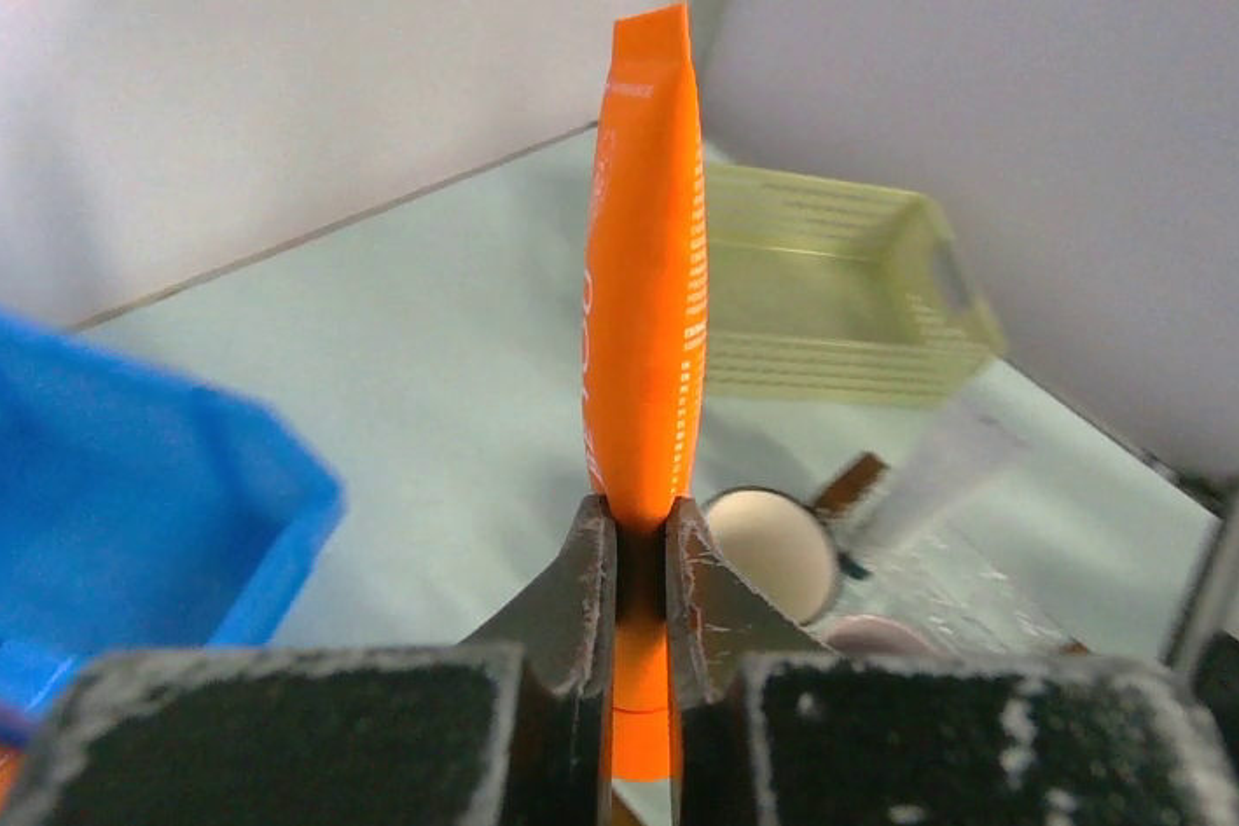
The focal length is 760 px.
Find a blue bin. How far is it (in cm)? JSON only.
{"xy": [126, 502], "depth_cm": 45.4}
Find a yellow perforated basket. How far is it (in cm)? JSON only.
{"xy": [851, 318], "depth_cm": 71.4}
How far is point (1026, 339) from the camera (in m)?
0.789
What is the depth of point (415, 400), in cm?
55.0
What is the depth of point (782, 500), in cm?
44.5
